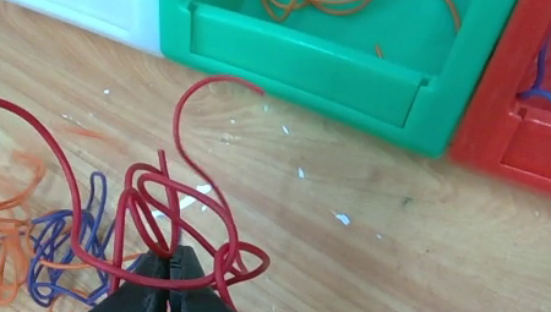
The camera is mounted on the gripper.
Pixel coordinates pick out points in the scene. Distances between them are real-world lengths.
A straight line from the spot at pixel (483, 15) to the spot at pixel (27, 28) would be 23 centimetres long.
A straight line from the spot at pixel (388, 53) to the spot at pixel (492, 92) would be 7 centimetres long.
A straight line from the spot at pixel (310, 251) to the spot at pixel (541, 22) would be 12 centimetres long.
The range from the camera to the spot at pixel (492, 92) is 17 centimetres.
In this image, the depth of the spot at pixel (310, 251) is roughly 22 centimetres.
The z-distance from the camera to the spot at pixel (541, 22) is 16 centimetres.
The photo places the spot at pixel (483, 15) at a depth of 16 centimetres.
